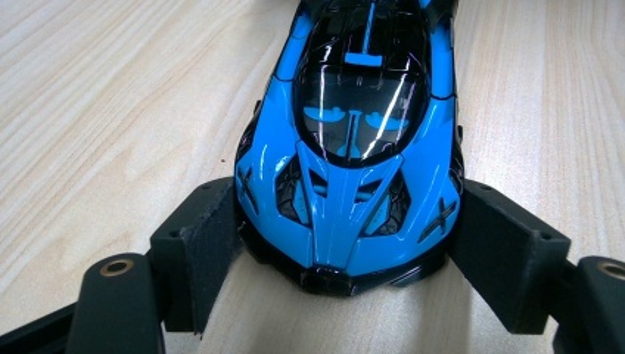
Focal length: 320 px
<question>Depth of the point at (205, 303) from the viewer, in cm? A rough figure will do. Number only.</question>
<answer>7</answer>
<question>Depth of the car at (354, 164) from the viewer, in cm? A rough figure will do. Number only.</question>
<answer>8</answer>
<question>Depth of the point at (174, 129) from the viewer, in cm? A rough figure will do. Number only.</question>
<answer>13</answer>
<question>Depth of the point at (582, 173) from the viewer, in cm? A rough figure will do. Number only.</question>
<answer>12</answer>
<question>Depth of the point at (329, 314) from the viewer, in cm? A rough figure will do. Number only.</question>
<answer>10</answer>
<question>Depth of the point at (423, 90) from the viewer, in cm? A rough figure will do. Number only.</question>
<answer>9</answer>
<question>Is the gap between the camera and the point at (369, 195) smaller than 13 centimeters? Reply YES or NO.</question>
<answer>YES</answer>
